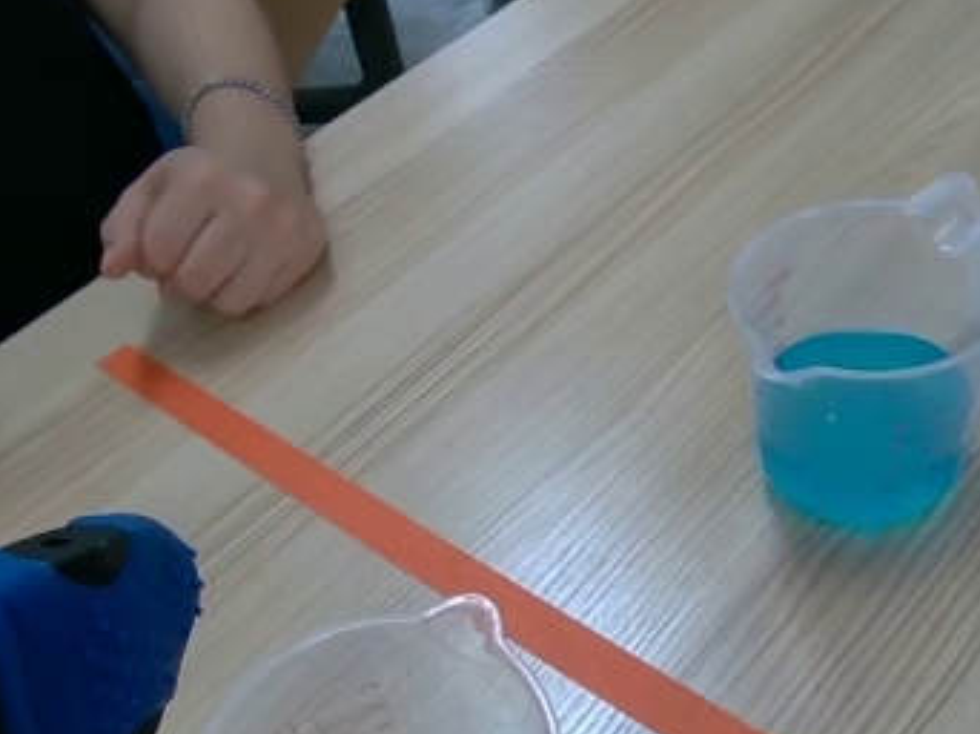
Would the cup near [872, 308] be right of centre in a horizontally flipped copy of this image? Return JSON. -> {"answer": "no"}
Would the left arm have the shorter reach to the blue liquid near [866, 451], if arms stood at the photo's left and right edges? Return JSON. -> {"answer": "no"}
